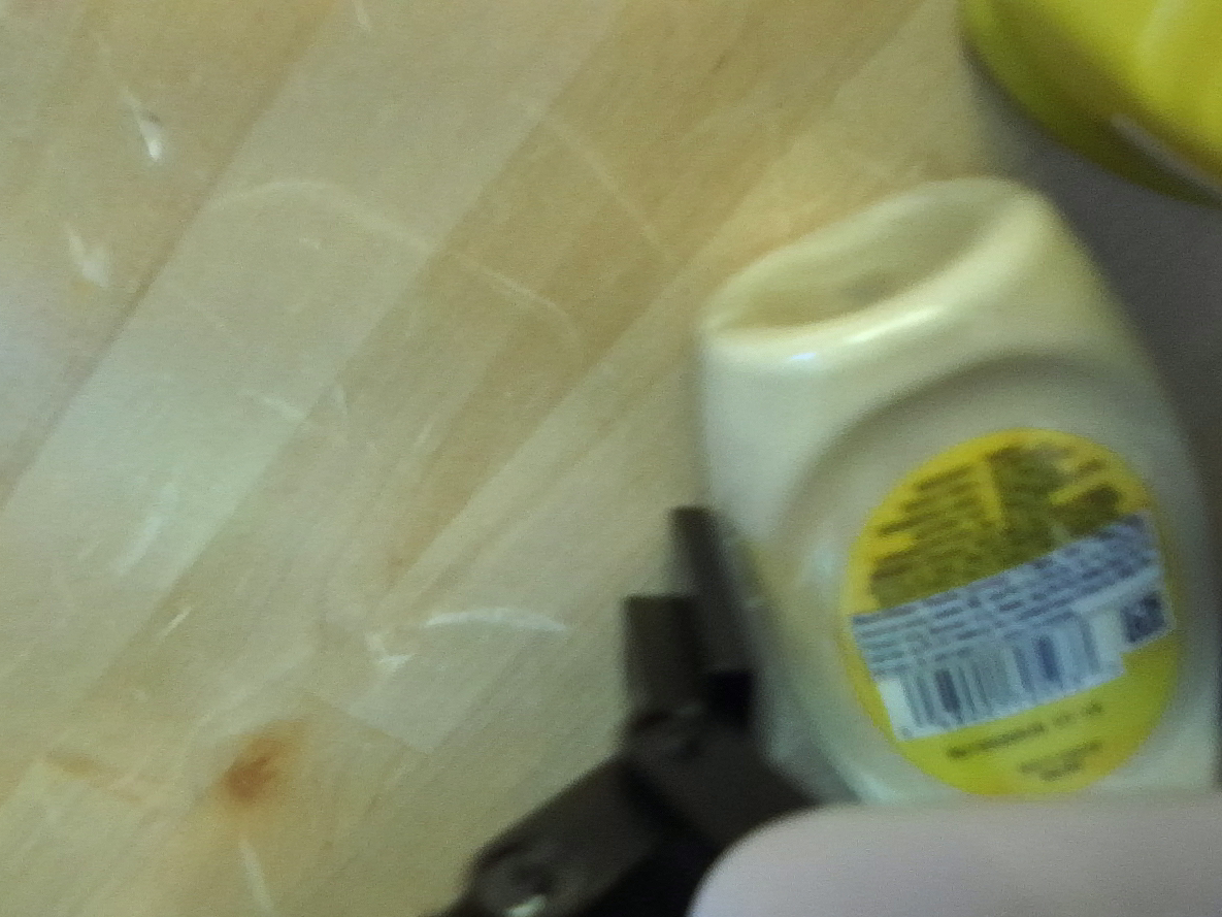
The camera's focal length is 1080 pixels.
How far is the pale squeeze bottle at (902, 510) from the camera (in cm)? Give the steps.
Physical size ~ 5.8 cm
Endpoints: (726, 537), (1193, 466)
Size in the image = sqrt((1193 - 726)**2 + (537 - 466)**2) = 472 px
Distance = focal length * physical size / size in the image = 1080 * 5.8 / 472 = 13.3 cm
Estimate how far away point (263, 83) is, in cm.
13.5
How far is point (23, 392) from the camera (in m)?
0.156
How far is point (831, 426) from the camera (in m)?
0.128
